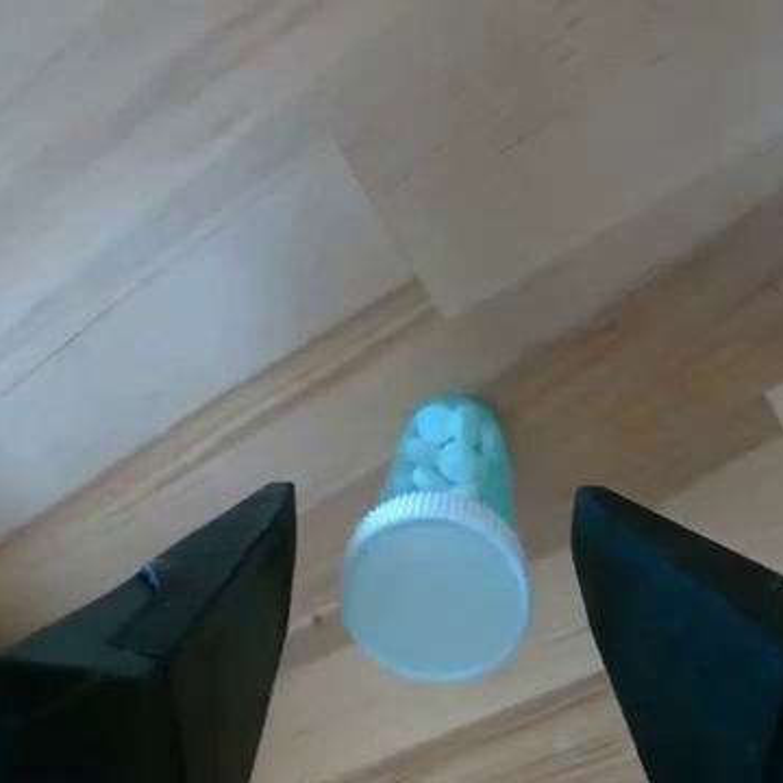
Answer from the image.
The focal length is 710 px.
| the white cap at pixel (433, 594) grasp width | 24 mm |
